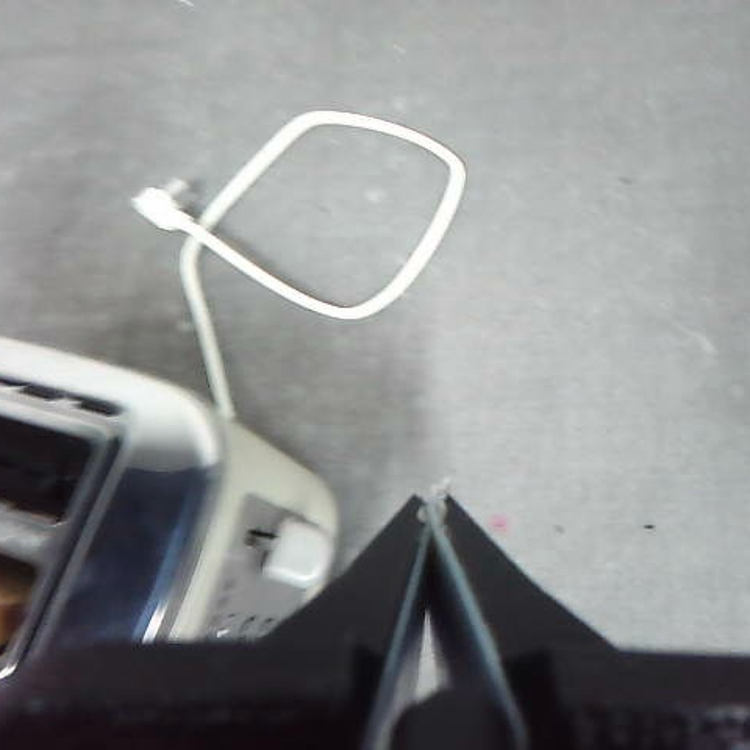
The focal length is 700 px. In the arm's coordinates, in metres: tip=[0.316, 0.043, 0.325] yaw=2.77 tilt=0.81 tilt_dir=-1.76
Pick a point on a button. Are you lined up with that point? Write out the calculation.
Button: pixel (296, 550)
Where the gripper would land if lowered straight down: (536, 634)
Error right in the image ~ -0.093 m
Error up in the image ~ 0.023 m
Image right, in the arm's axes = (cos(yaw), sin(yaw)) = (cos(2.77), sin(2.77)) = (-0.932, 0.363)
Image up, in the arm's axes = (-sin(yaw), cos(yaw)) = (-0.363, -0.932)
Move = error right * image right + error up * image up = -0.093 * (-0.932, 0.363) + 0.023 * (-0.363, -0.932) = (0.078, -0.055) m
New position = tip + move = (0.316, 0.043) + (0.078, -0.055) = (0.394, -0.012) m
Distance to move = sqrt(0.078**2 + (-0.055)**2) = 0.095 m
Lined up (within 0.02 m)? 0.095 >= 0.02, so no
